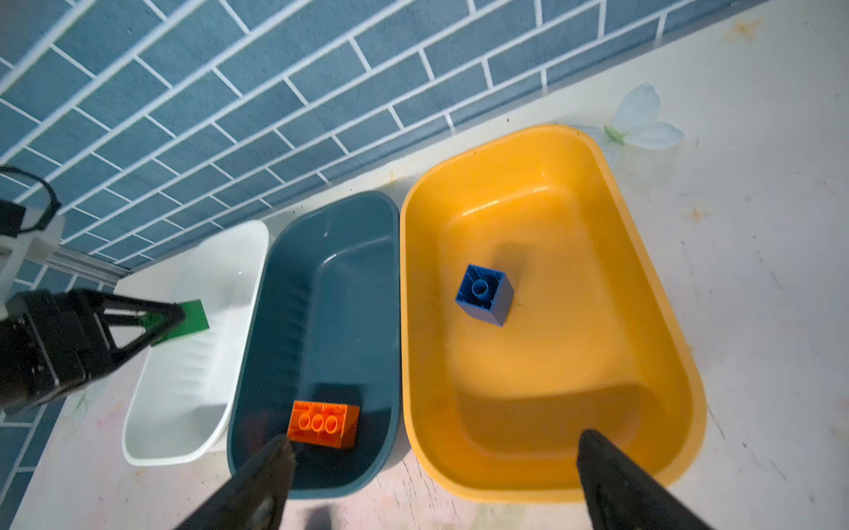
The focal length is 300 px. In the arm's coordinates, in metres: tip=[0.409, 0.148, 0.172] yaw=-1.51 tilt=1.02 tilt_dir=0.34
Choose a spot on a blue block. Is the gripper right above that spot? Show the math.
Blue block: pixel (484, 295)
Spot straight below the gripper: (518, 447)
Offset right in the image ≈ -0.004 m
Offset up in the image ≈ 0.098 m
Image right, in the arm's axes = (cos(yaw), sin(yaw)) = (cos(-1.51), sin(-1.51)) = (0.061, -0.998)
Image up, in the arm's axes = (-sin(yaw), cos(yaw)) = (0.998, 0.061)
Move = offset right × image right + offset up × image up = -0.004 × (0.061, -0.998) + 0.098 × (0.998, 0.061) = (0.098, 0.010) m
Target = tip + move = (0.409, 0.148) + (0.098, 0.010) = (0.507, 0.158) m
Length of the move = √(0.098² + 0.010²) = 0.099 m
Lined up (within 0.02 m)? 0.099 ≥ 0.02, so no
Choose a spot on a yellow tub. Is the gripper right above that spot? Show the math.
Yellow tub: pixel (520, 208)
Spot straight below the gripper: (518, 447)
Offset right in the image ≈ 0.031 m
Offset up in the image ≈ 0.194 m
Image right, in the arm's axes = (cos(yaw), sin(yaw)) = (cos(-1.51), sin(-1.51)) = (0.061, -0.998)
Image up, in the arm's axes = (-sin(yaw), cos(yaw)) = (0.998, 0.061)
Move = offset right × image right + offset up × image up = 0.031 × (0.061, -0.998) + 0.194 × (0.998, 0.061) = (0.196, -0.019) m
Target = tip + move = (0.409, 0.148) + (0.196, -0.019) = (0.605, 0.129) m
Length of the move = √(0.196² + (-0.019)²) = 0.197 m
Lined up (within 0.02 m)? 0.197 ≥ 0.02, so no
